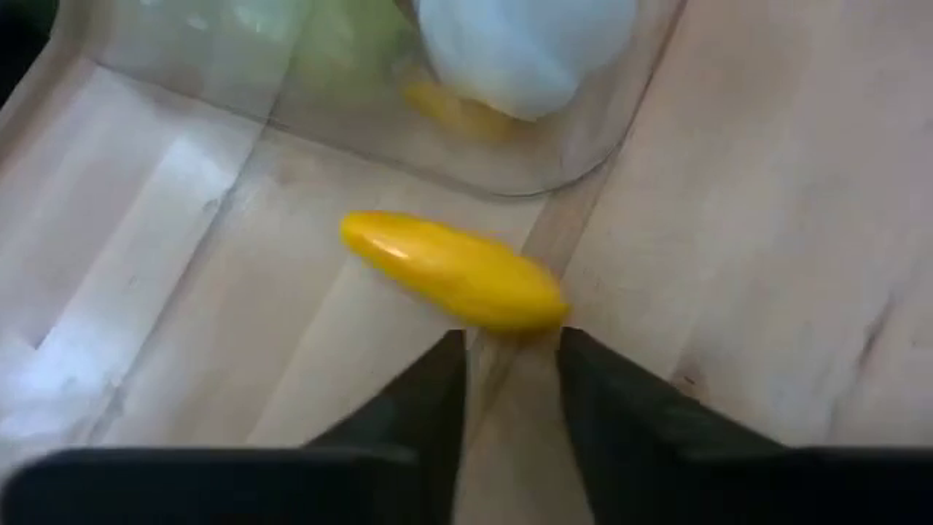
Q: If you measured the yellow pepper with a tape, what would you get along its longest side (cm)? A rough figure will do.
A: 6 centimetres
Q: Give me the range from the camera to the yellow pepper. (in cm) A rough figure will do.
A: 11 centimetres
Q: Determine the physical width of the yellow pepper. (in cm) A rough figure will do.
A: 2 centimetres
